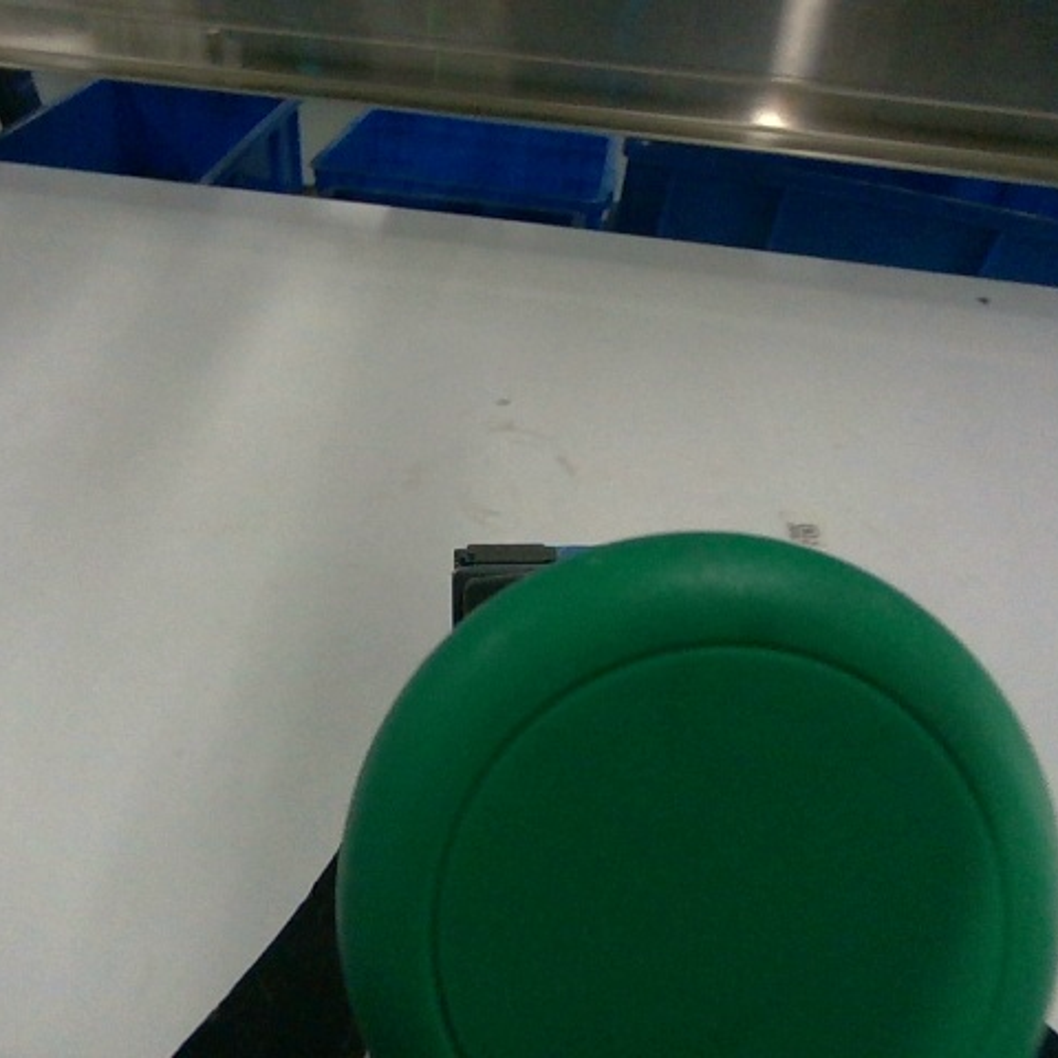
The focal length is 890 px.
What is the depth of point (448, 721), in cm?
6.7
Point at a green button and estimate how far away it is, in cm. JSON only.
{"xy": [697, 807], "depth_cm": 6.6}
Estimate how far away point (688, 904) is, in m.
0.066
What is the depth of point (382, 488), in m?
0.407
